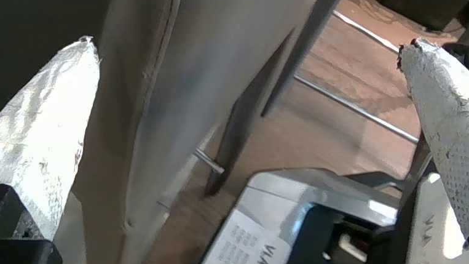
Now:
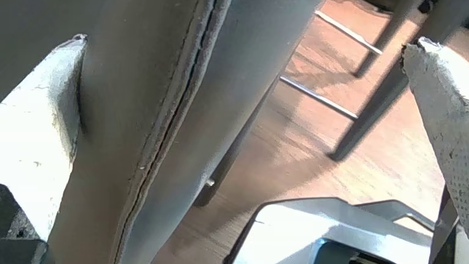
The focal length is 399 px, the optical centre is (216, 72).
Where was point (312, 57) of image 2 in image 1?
[371, 82]
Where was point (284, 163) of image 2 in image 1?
hidden
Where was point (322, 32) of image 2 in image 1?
[377, 56]
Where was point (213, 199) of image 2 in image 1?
hidden
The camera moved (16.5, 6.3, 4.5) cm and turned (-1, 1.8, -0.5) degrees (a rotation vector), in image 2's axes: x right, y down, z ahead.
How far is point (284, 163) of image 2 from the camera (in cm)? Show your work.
Same point in image 1: hidden, so can't triangulate
Estimated depth ≈ 102.0 cm
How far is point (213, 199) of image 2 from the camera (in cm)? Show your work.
Same point in image 1: hidden, so can't triangulate
Estimated depth ≈ 88.9 cm
